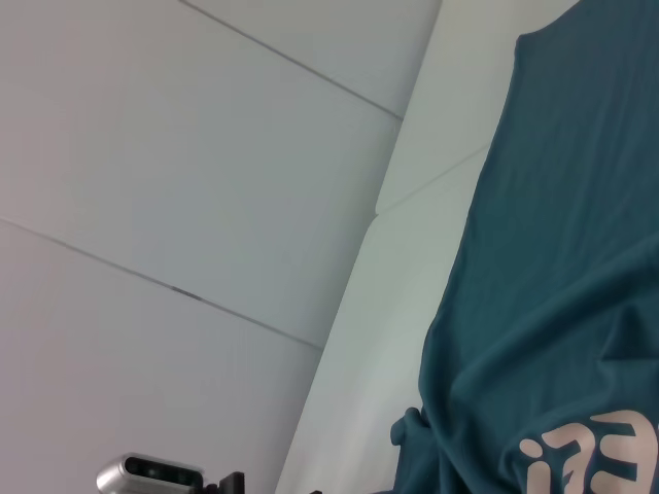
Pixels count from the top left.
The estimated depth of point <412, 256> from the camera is 72.7 cm.
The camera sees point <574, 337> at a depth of 39.0 cm.
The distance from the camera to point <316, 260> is 96.4 cm.
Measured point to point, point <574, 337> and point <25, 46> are 81.7 cm apart.
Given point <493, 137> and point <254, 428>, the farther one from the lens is point <254, 428>.
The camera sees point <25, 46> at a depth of 86.6 cm.
